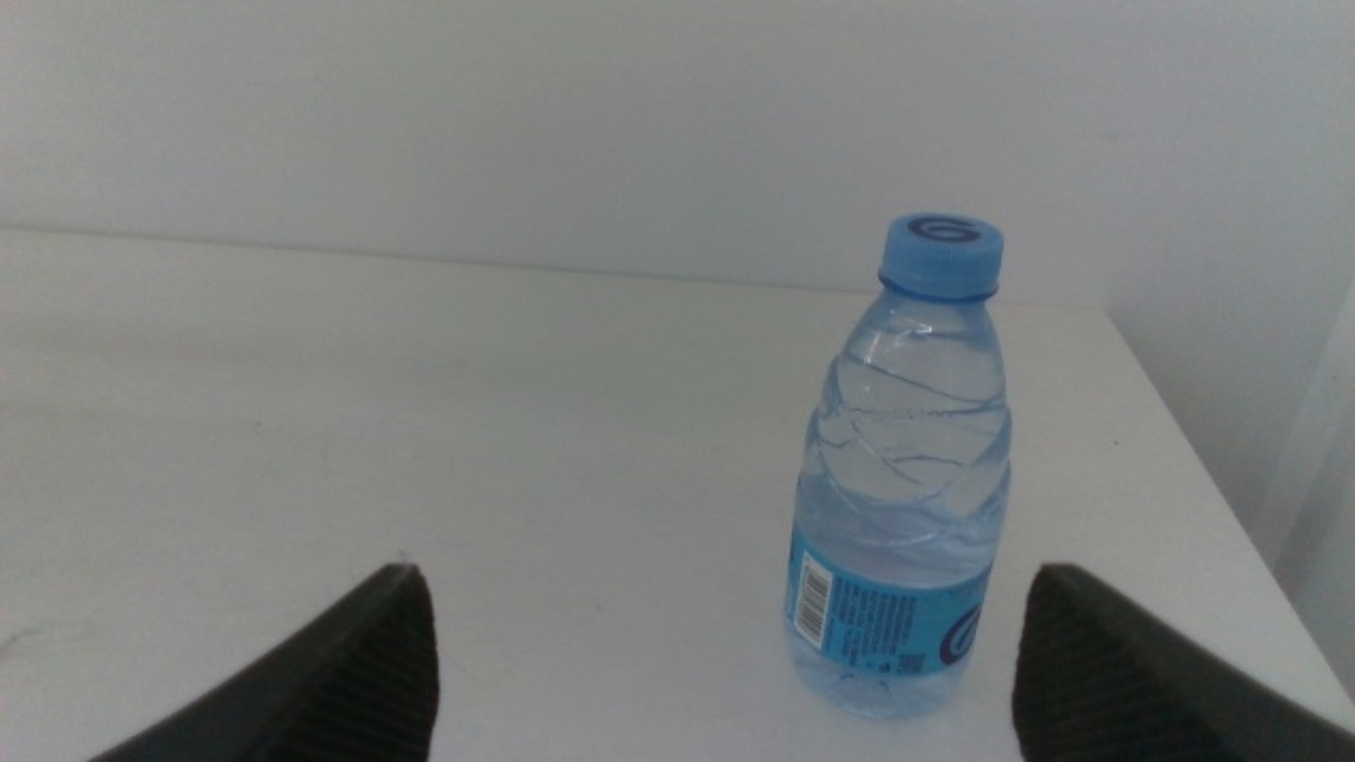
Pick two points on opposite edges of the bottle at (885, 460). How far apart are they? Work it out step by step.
True span ≈ 6.0 cm
Edges: (804, 446), (1008, 483)
Span in the image = √((1008 − 804)² + (483 − 446)²) = 207 px
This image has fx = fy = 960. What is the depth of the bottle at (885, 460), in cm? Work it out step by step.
Depth = focal length × true span ÷ span in the image = 960 × 6.0 ÷ 207 = 27.8 cm
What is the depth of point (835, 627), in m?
0.29
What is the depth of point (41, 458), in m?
0.42
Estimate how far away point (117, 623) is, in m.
0.34
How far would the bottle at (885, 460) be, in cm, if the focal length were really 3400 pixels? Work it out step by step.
Depth = focal length × true span ÷ span in the image = 3400 × 6.0 ÷ 207 = 98.6 cm
